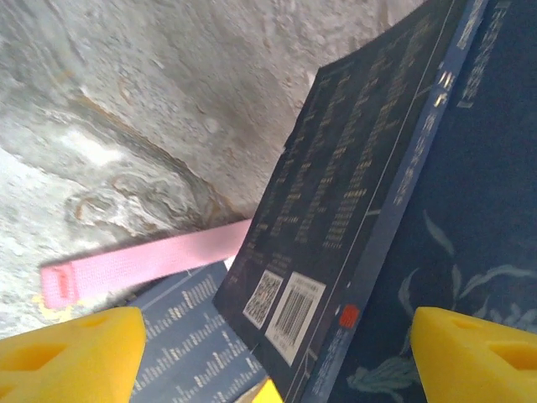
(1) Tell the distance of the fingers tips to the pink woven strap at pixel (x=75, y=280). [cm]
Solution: Around 16.1 cm
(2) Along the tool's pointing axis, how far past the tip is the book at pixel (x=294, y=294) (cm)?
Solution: Around 3.1 cm
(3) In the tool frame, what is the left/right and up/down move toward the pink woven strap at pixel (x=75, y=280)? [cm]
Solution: 12.2 cm to the left; 5.7 cm down
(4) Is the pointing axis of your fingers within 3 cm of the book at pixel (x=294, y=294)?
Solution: Yes
